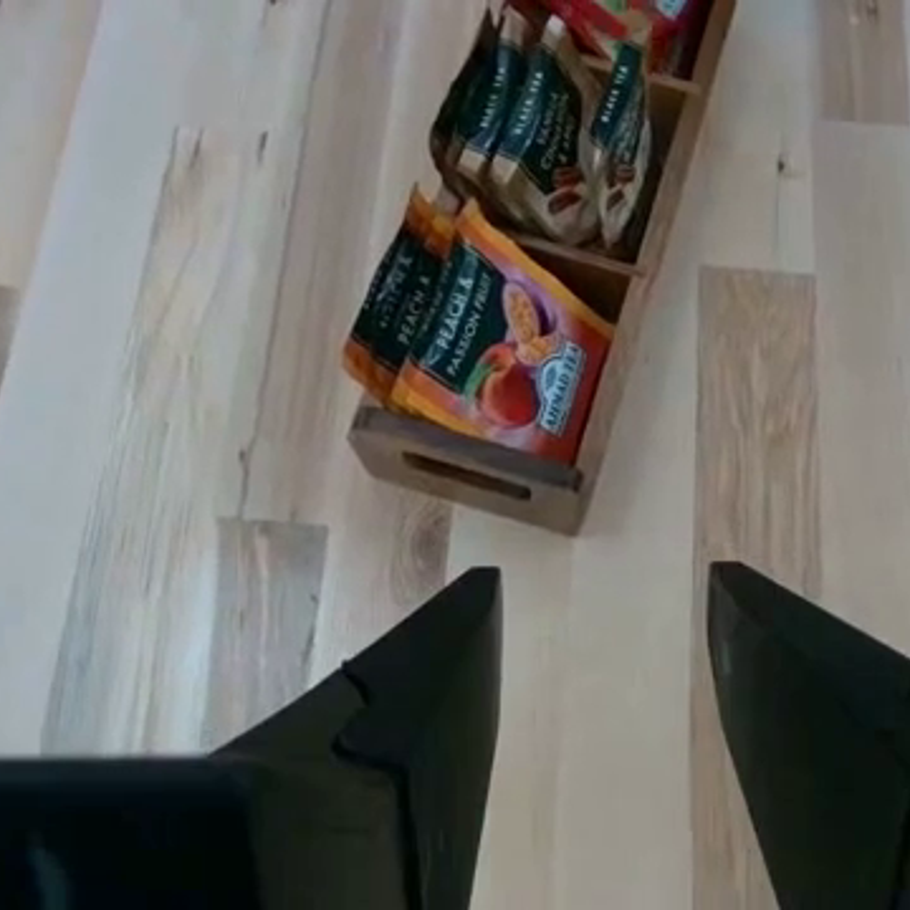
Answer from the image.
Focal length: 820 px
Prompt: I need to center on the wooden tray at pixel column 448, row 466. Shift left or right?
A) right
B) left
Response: B)

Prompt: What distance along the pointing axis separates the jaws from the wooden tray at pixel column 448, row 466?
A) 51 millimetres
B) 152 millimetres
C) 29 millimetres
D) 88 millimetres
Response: B)

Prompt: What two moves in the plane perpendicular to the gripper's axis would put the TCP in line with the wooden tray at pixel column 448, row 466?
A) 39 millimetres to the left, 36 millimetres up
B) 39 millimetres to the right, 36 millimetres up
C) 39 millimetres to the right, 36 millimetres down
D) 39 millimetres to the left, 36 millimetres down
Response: D)

